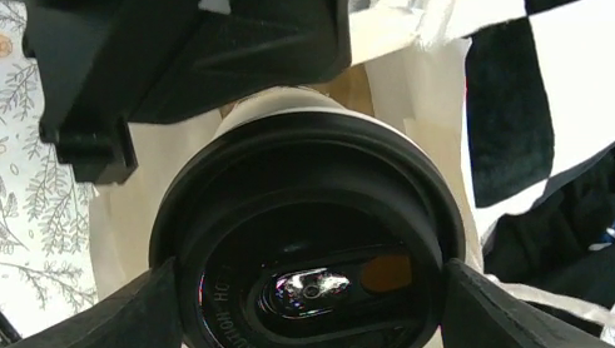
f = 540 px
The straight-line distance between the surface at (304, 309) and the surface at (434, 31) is 37.4 cm.
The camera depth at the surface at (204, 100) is 14.3 cm.
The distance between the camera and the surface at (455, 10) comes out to 44.5 cm.
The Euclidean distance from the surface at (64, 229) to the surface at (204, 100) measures 30.7 cm.
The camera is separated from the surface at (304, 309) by 13.9 cm.
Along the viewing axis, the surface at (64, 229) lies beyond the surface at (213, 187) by 27.2 cm.
